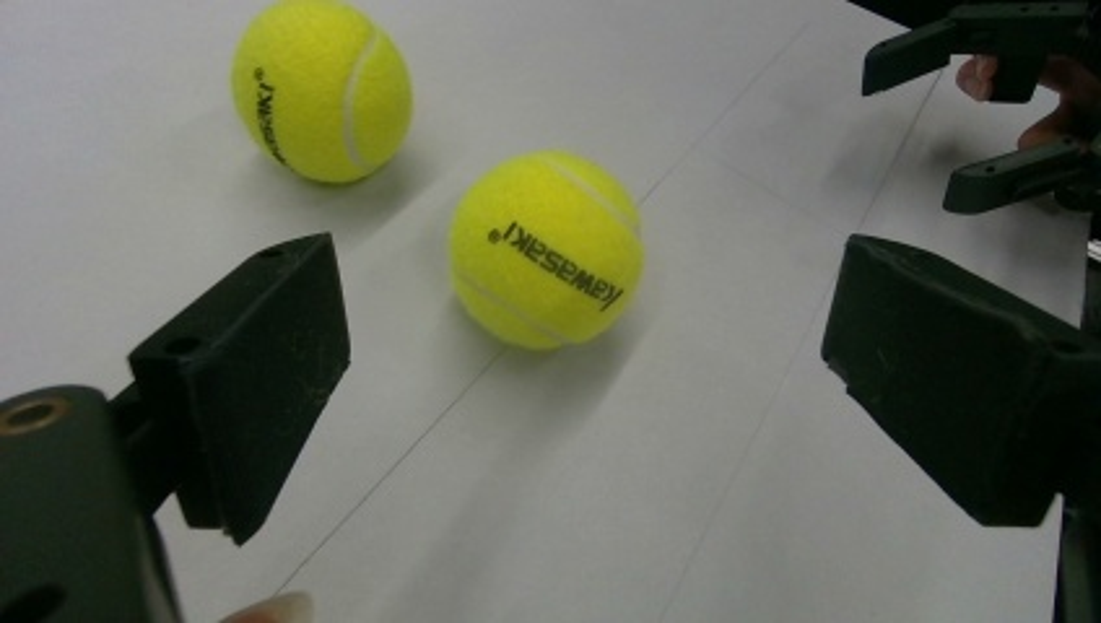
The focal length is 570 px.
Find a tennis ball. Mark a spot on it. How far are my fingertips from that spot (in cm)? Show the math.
Where the fingertips would meet: at (575, 287), depth ≈ 10.8 cm
Tennis ball: at (323, 92), depth ≈ 19.5 cm
Ahead = object depth - fingertip depth = 19.5 - 10.8 = 8.7 cm
Right of the fingertips ≈ -8.4 cm
Down from the fingertips ≈ -7.2 cm
Straight-line distance = √(ahead² + right² + down²) = √(8.7² + (-8.4)² + (-7.2)²) = 14.1 cm
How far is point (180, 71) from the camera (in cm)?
26.1
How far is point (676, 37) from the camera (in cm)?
35.7
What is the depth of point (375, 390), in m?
0.19
